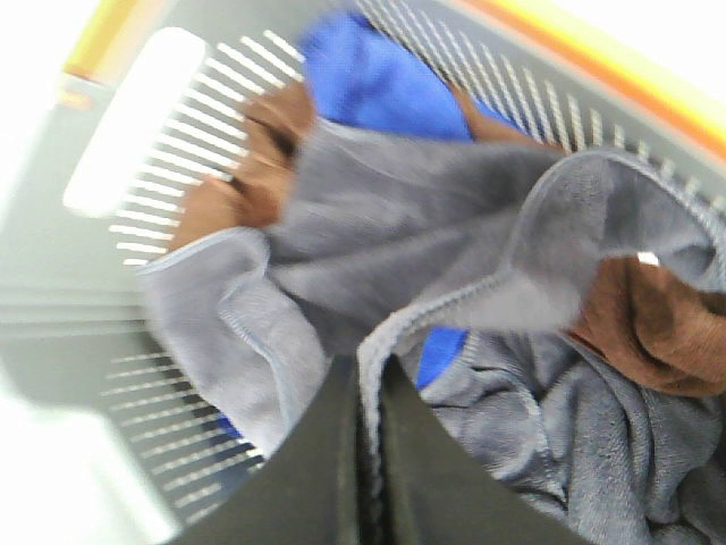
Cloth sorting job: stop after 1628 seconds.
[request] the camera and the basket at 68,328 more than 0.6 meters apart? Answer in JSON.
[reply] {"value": false}
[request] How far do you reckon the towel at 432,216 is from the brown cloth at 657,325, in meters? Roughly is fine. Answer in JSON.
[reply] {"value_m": 0.12}
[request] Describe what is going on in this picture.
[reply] A grey basket with slotted sides holds a jumble of grey, brown and blue cloths. A dark gripper reaches in from the bottom of the view, and a grey cloth rises up to its tip. The surroundings are very bright and washed out.
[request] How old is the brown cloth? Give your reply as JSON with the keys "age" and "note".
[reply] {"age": null, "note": "The photo can't show how old the cloth is, so I can't tell."}
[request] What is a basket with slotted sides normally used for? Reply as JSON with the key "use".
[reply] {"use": "holding and carrying things such as laundry or household items"}
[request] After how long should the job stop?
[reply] The job should stop after 1628 seconds.
